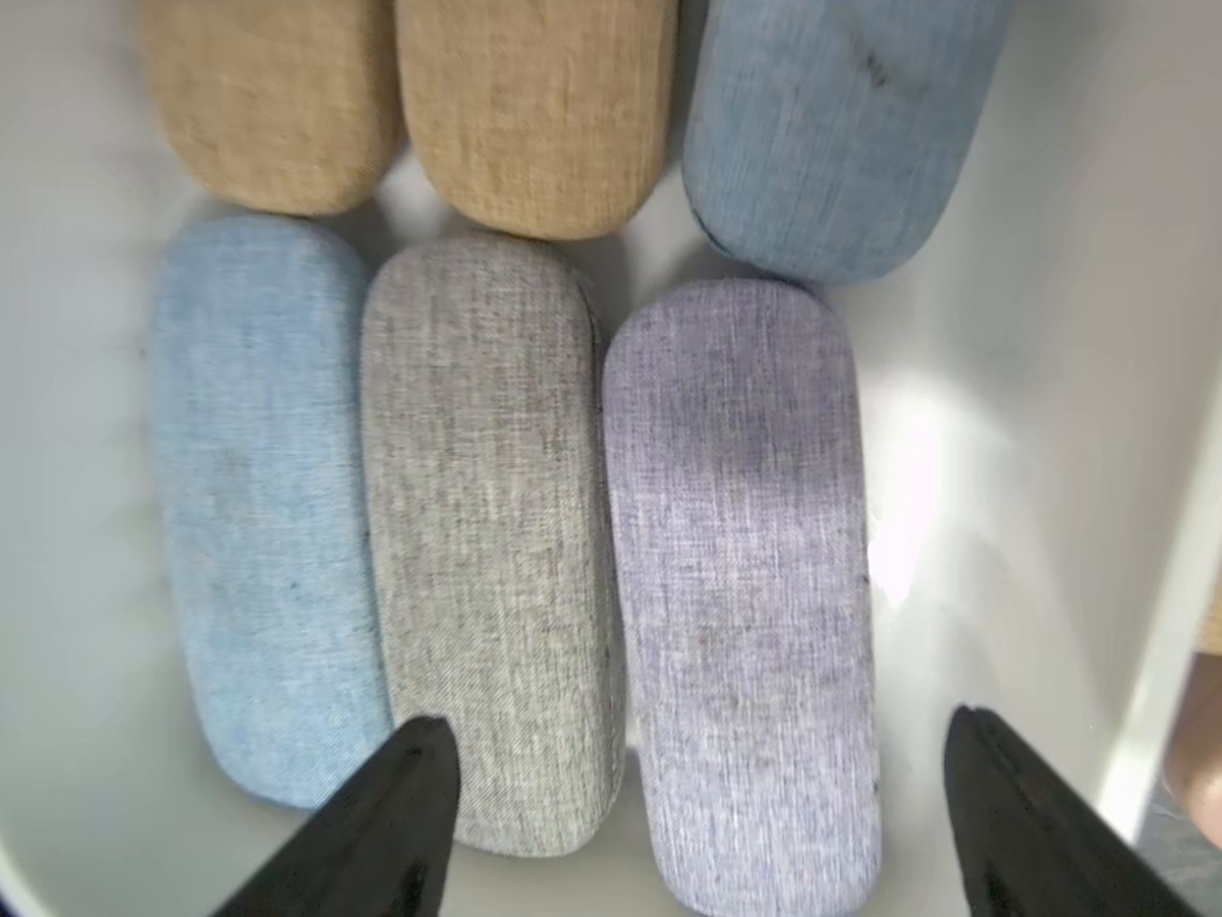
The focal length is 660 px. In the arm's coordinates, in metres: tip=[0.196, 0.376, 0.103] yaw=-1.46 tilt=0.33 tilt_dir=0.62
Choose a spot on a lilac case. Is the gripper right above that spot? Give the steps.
Lilac case: at (742, 581)
Spot straight below the gripper: (748, 565)
Gap right in the picture ≈ -0.001 m
Gap up in the picture ≈ -0.004 m
Picture right, in the arm's axes = (cos(yaw), sin(yaw)) = (cos(-1.46), sin(-1.46)) = (0.111, -0.994)
Picture up, in the arm's axes = (-sin(yaw), cos(yaw)) = (0.994, 0.111)
Move = gap right × picture right + gap up × picture up = -0.001 × (0.111, -0.994) + (-0.004) × (0.994, 0.111) = (-0.004, 0.001) m
New position = tip + move = (0.196, 0.376) + (-0.004, 0.001) = (0.192, 0.377) m
Length of the move = √((-0.004)² + 0.001²) = 0.004 m
Lined up (within 0.02 m)? 0.004 < 0.02, so yes
